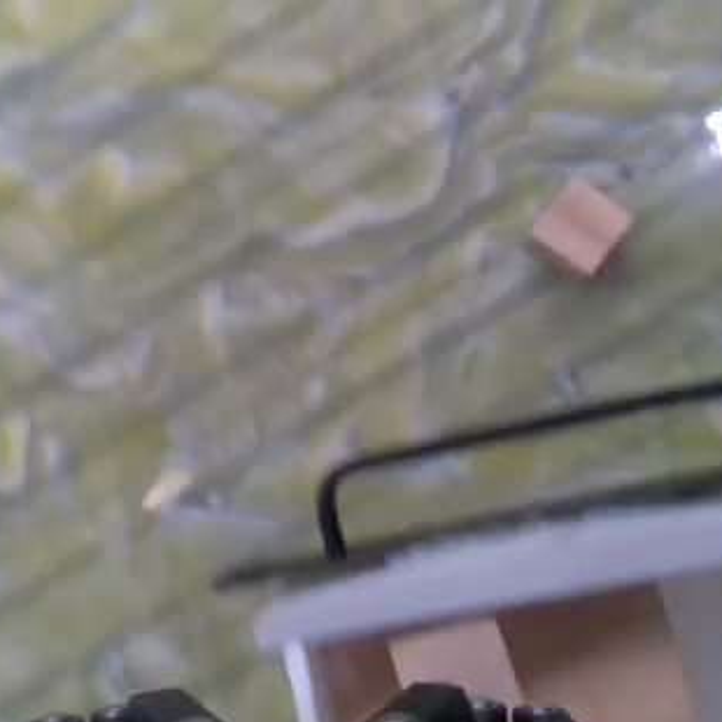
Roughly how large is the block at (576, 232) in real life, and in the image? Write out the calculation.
Real size ≈ 3.3 cm
Opposite edges: (554, 263), (604, 196)
Apparent size = √((604 − 554)² + (263 − 196)²) = 84 px
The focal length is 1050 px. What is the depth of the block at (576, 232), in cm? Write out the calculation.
Distance from the camera = focal length × real size ÷ apparent size = 1050 × 3.3 ÷ 84 = 41.2 cm
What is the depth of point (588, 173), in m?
0.46
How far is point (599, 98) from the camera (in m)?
0.46
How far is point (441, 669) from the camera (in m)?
0.32
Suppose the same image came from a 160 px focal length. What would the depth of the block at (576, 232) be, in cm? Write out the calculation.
Distance from the camera = focal length × real size ÷ apparent size = 160 × 3.3 ÷ 84 = 6.3 cm
